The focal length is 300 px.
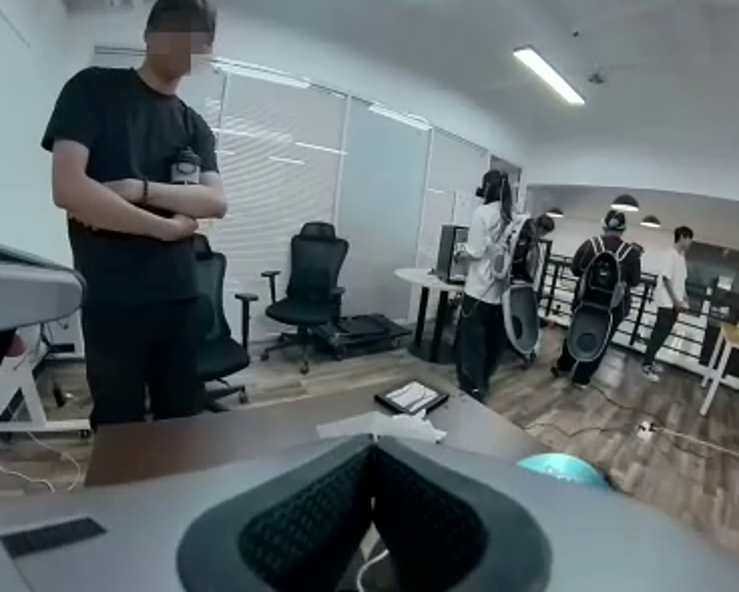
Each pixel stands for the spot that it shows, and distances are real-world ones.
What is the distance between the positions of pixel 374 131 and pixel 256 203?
1.406 metres

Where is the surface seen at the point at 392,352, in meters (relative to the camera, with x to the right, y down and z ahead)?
(0.221, 0.543, 2.884)

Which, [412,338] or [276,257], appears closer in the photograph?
[276,257]

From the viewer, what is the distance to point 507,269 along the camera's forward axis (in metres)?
1.763

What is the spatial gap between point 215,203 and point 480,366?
1862 mm

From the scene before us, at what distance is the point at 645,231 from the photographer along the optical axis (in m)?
3.956

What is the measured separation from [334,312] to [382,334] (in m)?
0.585

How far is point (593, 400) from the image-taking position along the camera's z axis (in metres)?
2.128

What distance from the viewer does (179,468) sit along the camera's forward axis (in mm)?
407

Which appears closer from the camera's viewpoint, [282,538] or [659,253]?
[282,538]

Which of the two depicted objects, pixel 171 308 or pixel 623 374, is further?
pixel 623 374

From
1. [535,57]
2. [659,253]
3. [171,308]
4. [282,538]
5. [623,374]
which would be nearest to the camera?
[282,538]

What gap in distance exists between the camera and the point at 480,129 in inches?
140.85

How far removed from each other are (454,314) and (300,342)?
5.956ft

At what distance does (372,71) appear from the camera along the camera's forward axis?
2.670 m

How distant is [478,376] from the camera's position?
199.6 centimetres

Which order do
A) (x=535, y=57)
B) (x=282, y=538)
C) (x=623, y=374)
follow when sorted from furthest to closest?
1. (x=623, y=374)
2. (x=535, y=57)
3. (x=282, y=538)

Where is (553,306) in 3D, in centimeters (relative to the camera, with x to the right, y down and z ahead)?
(284.4, 15.7, 425.0)

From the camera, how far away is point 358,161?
2863mm

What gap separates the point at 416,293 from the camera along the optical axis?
366.1 cm

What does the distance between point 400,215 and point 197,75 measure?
2355mm

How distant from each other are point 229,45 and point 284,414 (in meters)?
2.907

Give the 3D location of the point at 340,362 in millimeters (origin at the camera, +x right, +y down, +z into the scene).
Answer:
(-253, 573, 2578)
